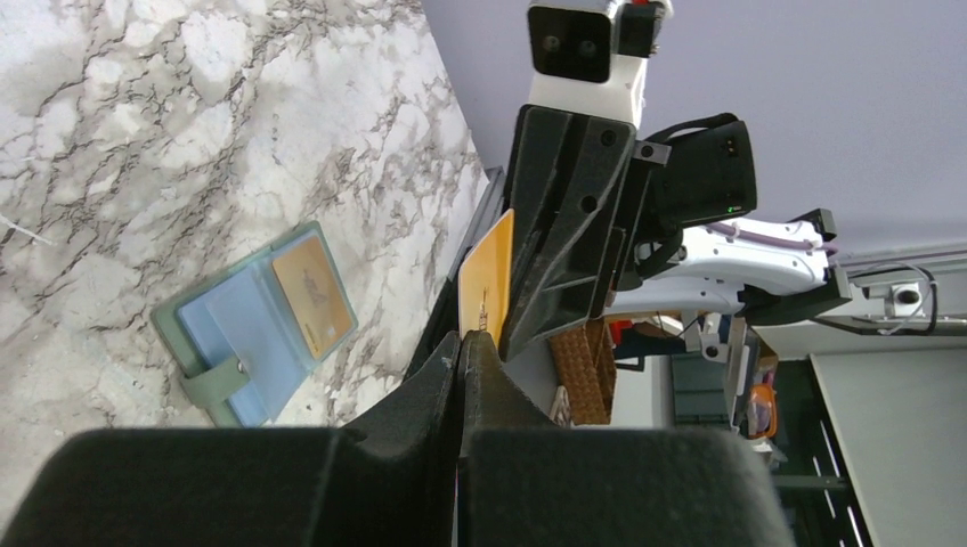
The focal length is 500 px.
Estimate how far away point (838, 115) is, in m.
0.663
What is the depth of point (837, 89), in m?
0.642
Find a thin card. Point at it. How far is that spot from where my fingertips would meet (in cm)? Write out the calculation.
Where the fingertips would meet: pixel (463, 341), depth ≈ 14.9 cm
Thin card: pixel (303, 268), depth ≈ 38.3 cm
Forward = object depth − fingertip depth = 38.3 − 14.9 = 23.4 cm
Right of the fingertips ≈ -13.6 cm
Down from the fingertips ≈ -2.7 cm
Distance = √(forward² + right² + down²) = √(23.4² + (-13.6)² + (-2.7)²) = 27.2 cm
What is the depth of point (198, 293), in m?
0.311
